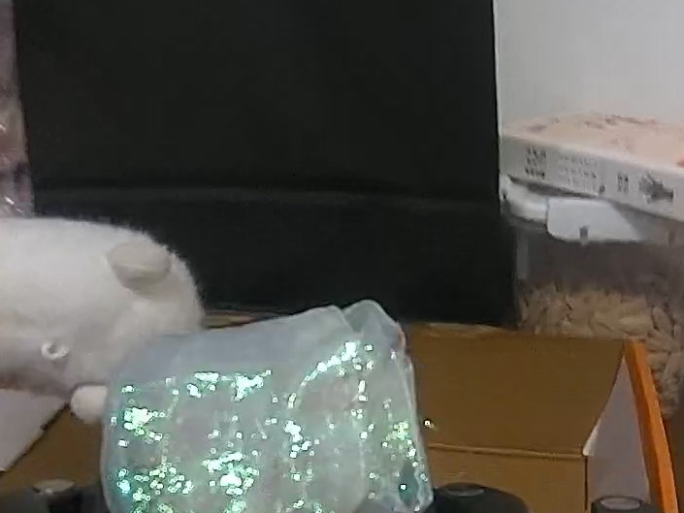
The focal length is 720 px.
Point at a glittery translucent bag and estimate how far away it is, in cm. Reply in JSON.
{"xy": [265, 468], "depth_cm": 10.1}
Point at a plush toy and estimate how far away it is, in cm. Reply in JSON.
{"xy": [49, 298], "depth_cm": 18.9}
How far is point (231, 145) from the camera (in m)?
0.350
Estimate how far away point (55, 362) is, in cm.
19.0
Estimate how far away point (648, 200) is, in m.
0.277
